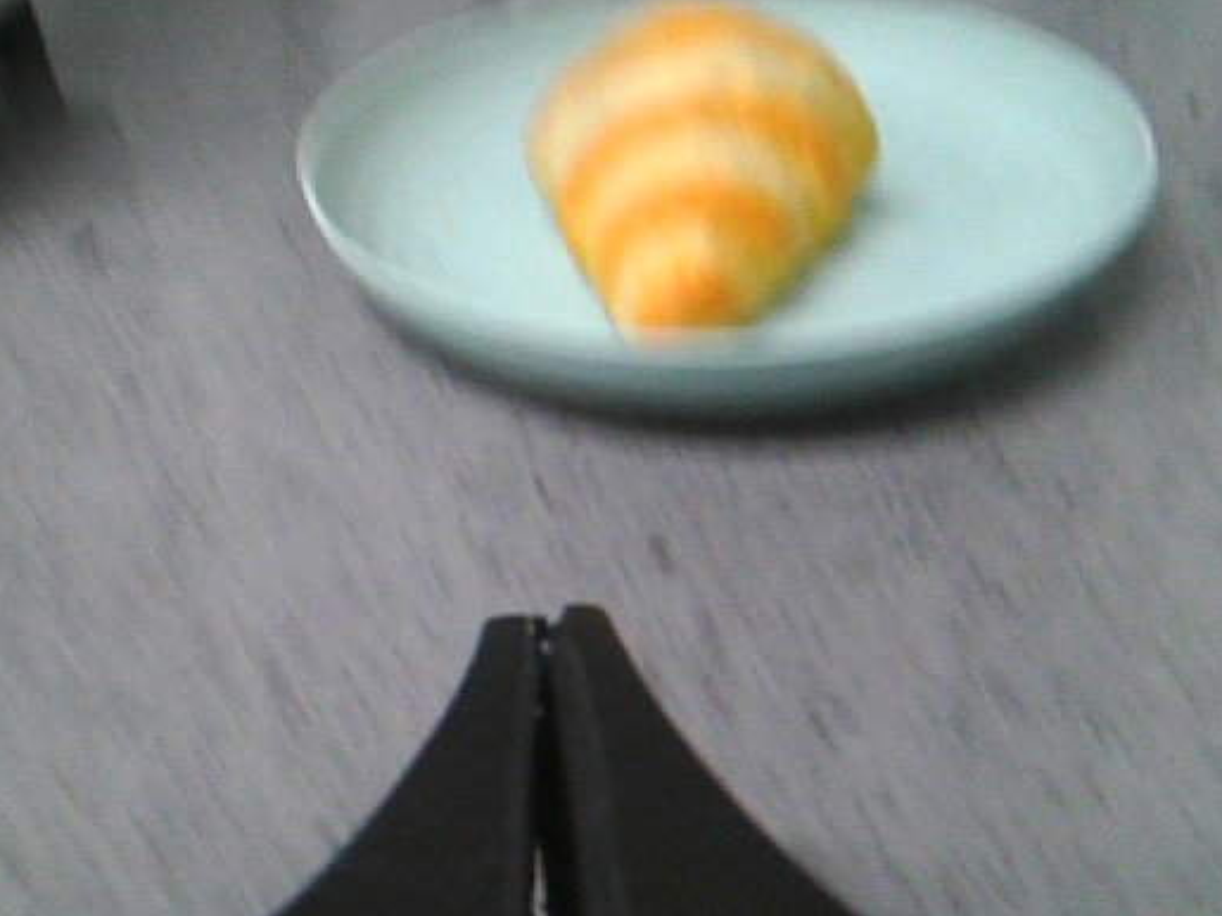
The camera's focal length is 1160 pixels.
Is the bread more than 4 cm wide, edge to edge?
yes

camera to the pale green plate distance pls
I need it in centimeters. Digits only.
27.0

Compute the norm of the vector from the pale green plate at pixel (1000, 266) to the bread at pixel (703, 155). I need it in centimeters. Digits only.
7.6

